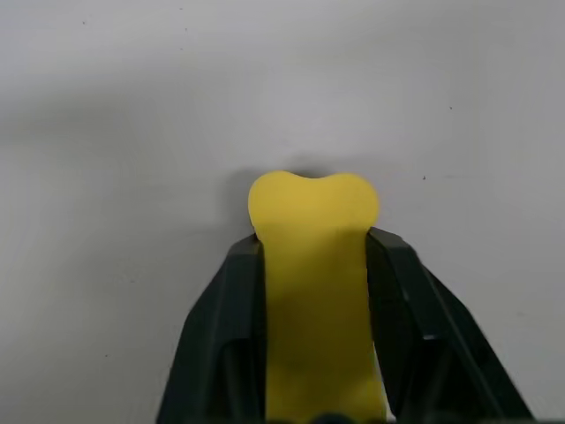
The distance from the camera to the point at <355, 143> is eleven centimetres.
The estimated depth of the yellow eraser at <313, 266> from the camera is nine centimetres.
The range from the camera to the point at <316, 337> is nine centimetres.
